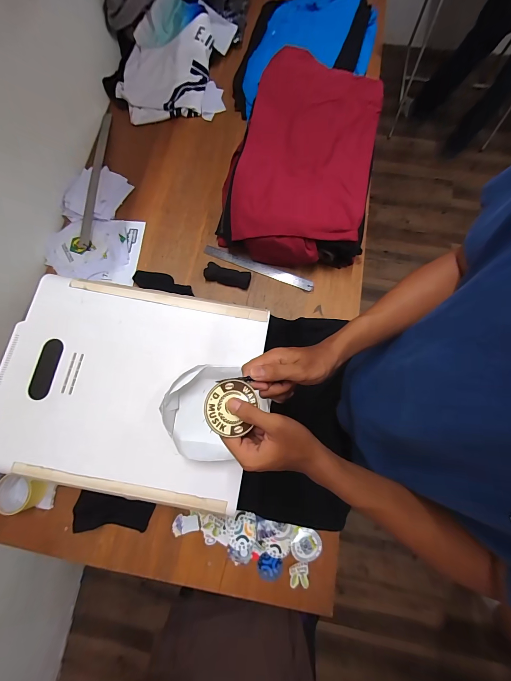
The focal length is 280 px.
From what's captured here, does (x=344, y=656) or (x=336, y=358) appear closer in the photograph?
(x=336, y=358)

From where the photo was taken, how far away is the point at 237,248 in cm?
76.9

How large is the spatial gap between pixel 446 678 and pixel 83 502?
169.1cm

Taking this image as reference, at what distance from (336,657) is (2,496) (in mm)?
1417

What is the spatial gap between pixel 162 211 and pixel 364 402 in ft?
2.483

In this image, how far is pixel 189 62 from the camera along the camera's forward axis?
91.5 cm

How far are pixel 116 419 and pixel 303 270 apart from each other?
0.581m

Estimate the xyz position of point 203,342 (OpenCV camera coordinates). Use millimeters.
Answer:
(-107, 4, 572)

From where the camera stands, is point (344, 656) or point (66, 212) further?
point (344, 656)

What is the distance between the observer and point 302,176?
2.397 ft

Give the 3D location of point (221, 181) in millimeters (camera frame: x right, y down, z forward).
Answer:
(-104, -499, 871)

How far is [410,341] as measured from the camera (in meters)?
0.386

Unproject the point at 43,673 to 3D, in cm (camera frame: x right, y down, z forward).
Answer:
(-96.2, 151.7, 127.1)

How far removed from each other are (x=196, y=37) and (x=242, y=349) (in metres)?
1.061

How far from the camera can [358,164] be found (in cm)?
74.3

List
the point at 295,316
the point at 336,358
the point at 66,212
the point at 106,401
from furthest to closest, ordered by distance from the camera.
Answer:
the point at 66,212
the point at 295,316
the point at 106,401
the point at 336,358

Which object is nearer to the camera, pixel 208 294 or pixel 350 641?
pixel 208 294

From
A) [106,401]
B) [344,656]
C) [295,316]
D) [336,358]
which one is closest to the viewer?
[336,358]

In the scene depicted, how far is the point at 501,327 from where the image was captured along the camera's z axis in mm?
259

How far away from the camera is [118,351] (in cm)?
57.1

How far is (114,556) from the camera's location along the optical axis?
0.622m

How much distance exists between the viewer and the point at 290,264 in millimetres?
763

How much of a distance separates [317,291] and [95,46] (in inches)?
41.78
